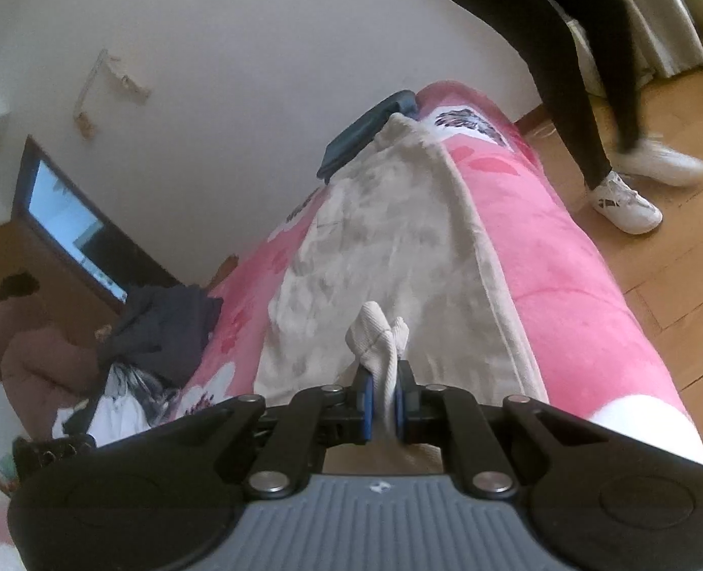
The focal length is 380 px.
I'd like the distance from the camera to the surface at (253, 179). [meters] 1.769 meters
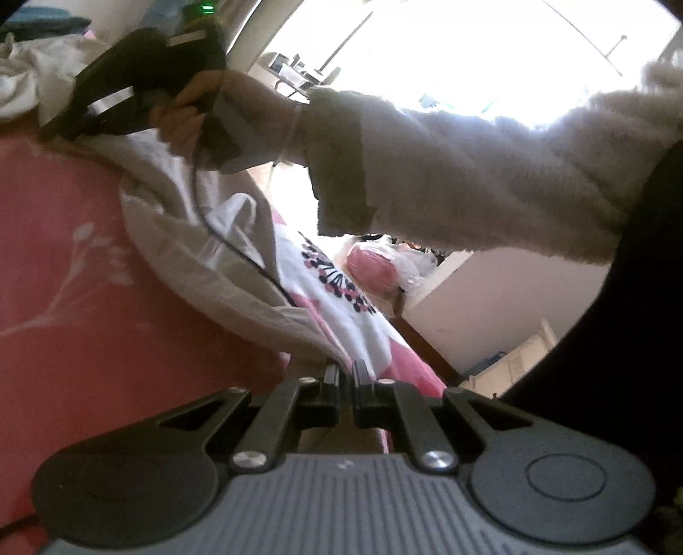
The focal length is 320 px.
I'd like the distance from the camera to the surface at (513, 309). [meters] 1.248 meters
